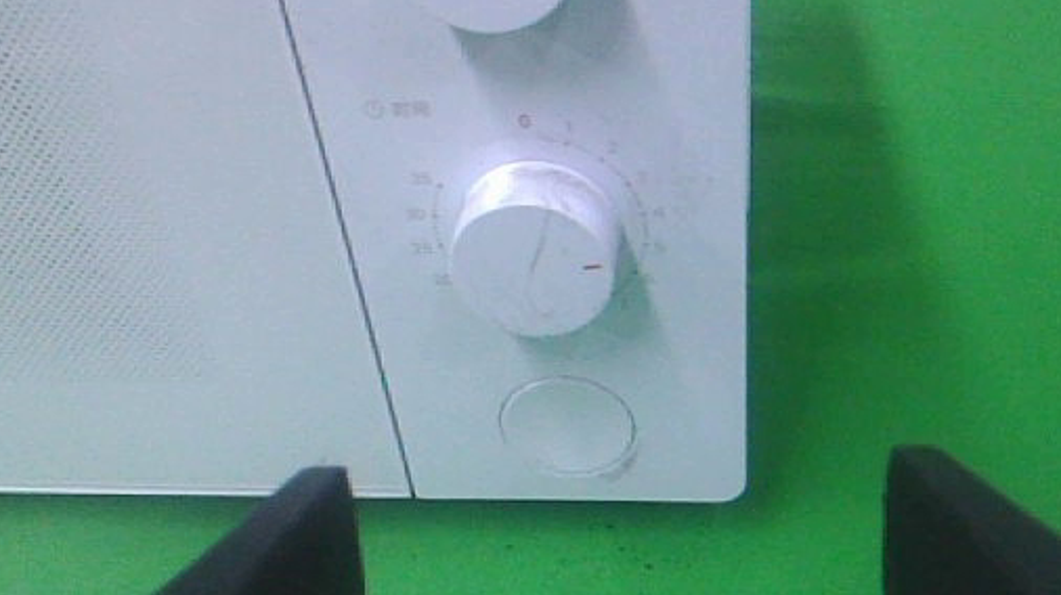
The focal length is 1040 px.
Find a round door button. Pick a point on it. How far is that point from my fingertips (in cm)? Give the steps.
Where the fingertips would meet: at (607, 525), depth ≈ 12.0 cm
Round door button: at (567, 426), depth ≈ 27.4 cm
Forward = object depth - fingertip depth = 27.4 - 12.0 = 15.4 cm
Right of the fingertips ≈ -1.0 cm
Down from the fingertips ≈ 1.4 cm
Distance = √(forward² + right² + down²) = √(15.4² + (-1.0)² + 1.4²) = 15.5 cm
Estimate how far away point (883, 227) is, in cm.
41.7
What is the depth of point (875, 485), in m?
0.31
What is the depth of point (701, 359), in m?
0.26
